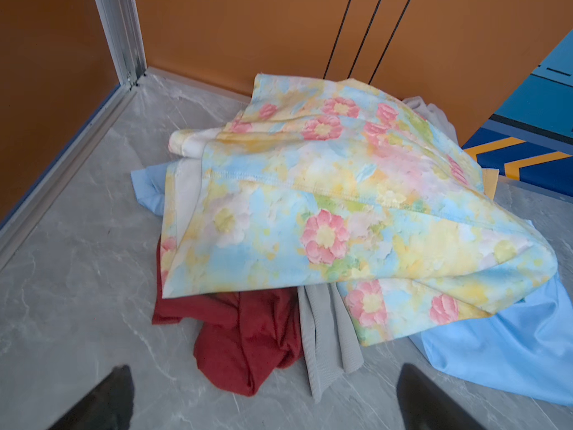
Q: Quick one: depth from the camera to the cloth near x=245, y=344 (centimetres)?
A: Somewhere near 25.9 cm.
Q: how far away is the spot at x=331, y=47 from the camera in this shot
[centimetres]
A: The spot at x=331, y=47 sits about 44.0 cm away.
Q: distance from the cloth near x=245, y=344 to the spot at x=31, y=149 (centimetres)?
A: It's about 37.0 cm.
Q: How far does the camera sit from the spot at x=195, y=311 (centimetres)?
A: Close to 26.2 cm.
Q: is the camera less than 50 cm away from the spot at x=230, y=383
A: Yes
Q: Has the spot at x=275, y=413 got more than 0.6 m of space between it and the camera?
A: No
